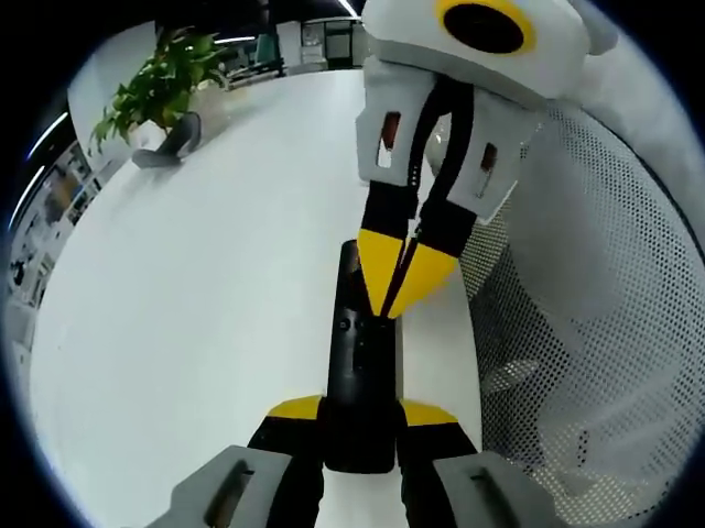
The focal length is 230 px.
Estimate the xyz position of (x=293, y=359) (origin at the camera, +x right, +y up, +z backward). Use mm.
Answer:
(-46, -49, -140)

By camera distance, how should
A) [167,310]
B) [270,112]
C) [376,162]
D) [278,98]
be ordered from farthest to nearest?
[278,98], [270,112], [167,310], [376,162]

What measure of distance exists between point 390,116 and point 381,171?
28 millimetres

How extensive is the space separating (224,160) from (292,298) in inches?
11.82

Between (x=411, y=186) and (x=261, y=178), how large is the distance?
22.5 cm

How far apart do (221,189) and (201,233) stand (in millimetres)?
78

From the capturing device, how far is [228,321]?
15.1 cm

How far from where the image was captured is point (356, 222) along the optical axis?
20.1cm

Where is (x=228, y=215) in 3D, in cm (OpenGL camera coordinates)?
(-14.7, 7.4, -21.2)

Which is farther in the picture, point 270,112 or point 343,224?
point 270,112

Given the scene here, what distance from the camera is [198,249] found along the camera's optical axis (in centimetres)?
18.8

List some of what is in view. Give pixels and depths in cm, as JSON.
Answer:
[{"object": "remote control", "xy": [358, 363], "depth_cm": 12.1}]

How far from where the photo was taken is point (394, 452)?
0.324 ft

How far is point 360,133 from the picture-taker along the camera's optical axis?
9.1 cm

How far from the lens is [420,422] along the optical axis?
8.1 cm

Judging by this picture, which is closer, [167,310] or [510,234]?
[167,310]

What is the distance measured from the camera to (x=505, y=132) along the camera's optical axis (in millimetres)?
75

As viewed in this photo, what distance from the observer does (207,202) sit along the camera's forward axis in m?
0.23
